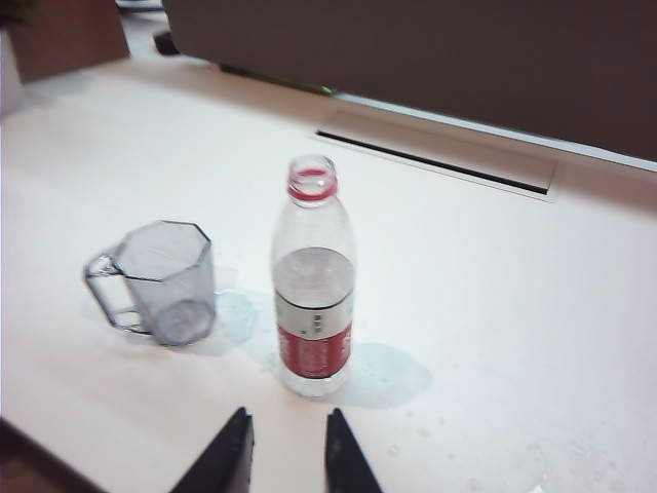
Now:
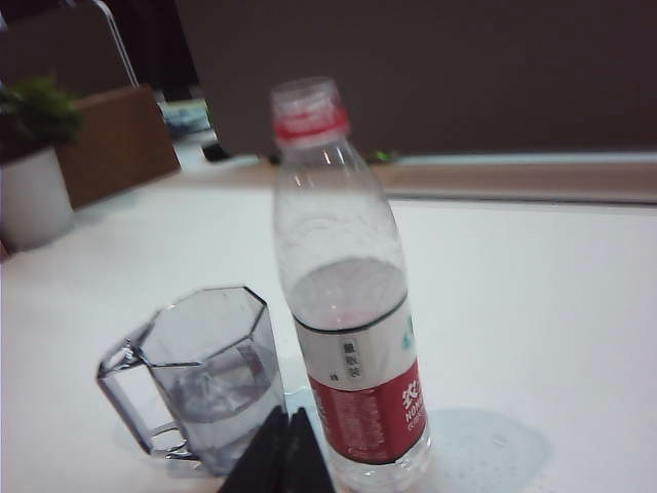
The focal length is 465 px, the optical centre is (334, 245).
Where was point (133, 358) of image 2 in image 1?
[113, 269]
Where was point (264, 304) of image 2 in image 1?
[209, 241]
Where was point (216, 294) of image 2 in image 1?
[173, 227]
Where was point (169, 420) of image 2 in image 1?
[129, 305]
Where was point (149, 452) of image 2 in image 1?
[113, 325]
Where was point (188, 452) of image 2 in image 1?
[143, 329]
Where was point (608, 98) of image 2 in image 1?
[512, 89]
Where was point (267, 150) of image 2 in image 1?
[220, 58]
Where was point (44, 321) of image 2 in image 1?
[10, 205]
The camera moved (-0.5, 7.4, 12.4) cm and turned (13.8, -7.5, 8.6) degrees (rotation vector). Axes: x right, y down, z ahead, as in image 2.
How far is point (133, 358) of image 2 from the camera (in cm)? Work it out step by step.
In image 1: (113, 269)
Lens distortion: small
Corrected for the turn = (113, 269) rotated by (-13.8, 7.5, -8.6) degrees = (189, 409)
Disparity in x = 189 − 133 = 56 px
Pixels from centre = 189 − 334 = -145 px
Depth = (focal length × move right − pixels from centre × move ahead) / disparity = (465 × (-0.5) − (-145) × 12.4) / 56 = (-232.5 − (-1798)) / 56 = 1565.5 / 56 = 28.0 cm
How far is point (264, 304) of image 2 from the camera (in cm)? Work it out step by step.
In image 1: (209, 241)
Lens distortion: small
Corrected for the turn = (209, 241) rotated by (-13.8, 7.5, -8.6) degrees = (279, 368)
Disparity in y = 368 − 304 = 64 px
Pixels from centre = 368 − 245 = 123 px
Depth = (focal length × move down − pixels from centre × move ahead) / disparity = (465 × 7.4 − 123 × 12.4) / 64 = (3441 − 1525.2) / 64 = 1915.8 / 64 = 29.9 cm
